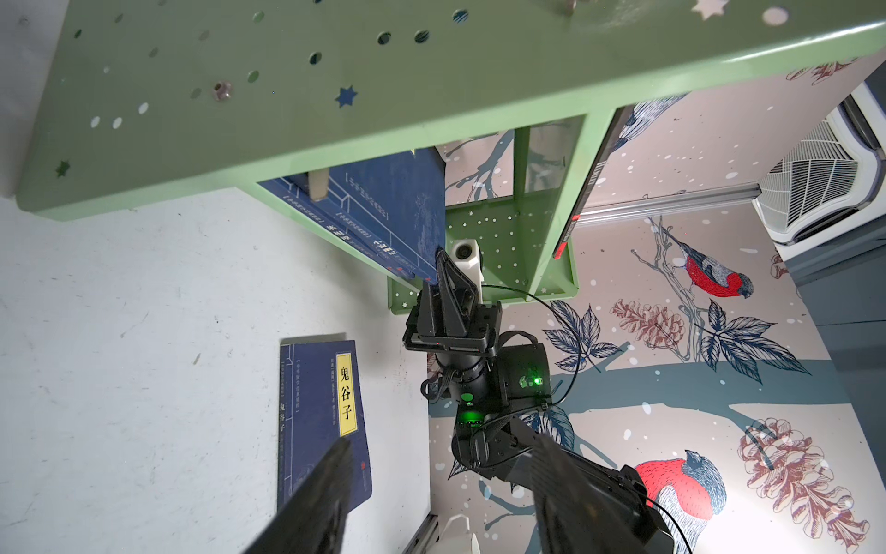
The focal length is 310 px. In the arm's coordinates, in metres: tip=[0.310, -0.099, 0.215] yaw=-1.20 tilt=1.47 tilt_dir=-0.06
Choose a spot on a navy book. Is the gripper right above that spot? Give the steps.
Navy book: at (321, 402)
Going straight down, the gripper lands: left of the image
Gap right in the image ≈ 0.223 m
Gap up in the image ≈ 0.091 m
Image right, in the arm's axes = (cos(yaw), sin(yaw)) = (cos(-1.20), sin(-1.20)) = (0.362, -0.932)
Image up, in the arm's axes = (-sin(yaw), cos(yaw)) = (0.932, 0.362)
Move = gap right · image right + gap up · image up = 0.223 · (0.362, -0.932) + 0.091 · (0.932, 0.362) = (0.166, -0.175) m
Target = tip + move = (0.310, -0.099) + (0.166, -0.175) = (0.476, -0.274) m
Length of the move = √(0.166² + (-0.175)²) = 0.241 m
Lined up (within 0.02 m)? 0.241 ≥ 0.02, so no
